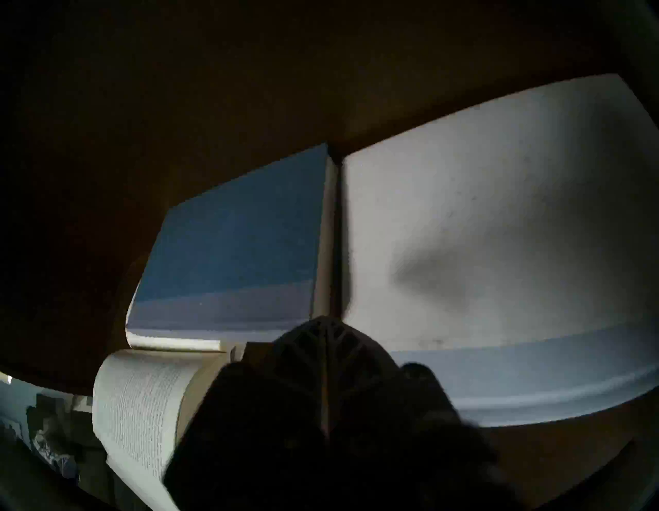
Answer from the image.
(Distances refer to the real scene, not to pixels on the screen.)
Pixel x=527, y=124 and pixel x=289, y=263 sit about 17.9 cm from each other.
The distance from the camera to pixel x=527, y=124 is 13.4 cm.
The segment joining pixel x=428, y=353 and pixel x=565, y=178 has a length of 12.1 cm.
